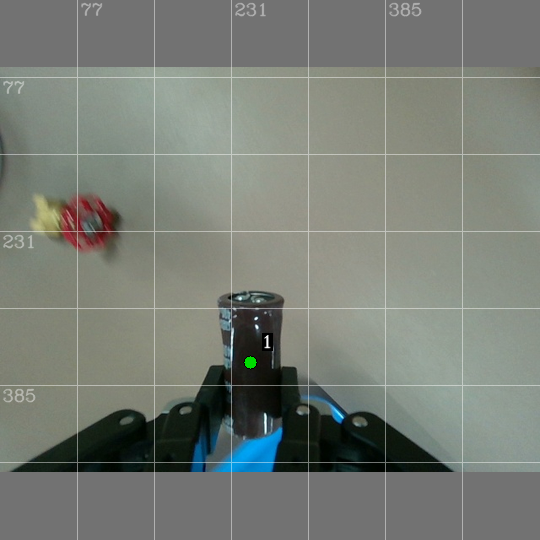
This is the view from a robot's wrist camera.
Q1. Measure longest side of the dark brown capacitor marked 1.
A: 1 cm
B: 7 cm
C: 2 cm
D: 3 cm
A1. B

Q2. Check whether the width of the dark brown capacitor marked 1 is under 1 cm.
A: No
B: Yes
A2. A

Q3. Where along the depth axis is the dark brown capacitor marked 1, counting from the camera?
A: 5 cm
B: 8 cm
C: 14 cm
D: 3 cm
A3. C

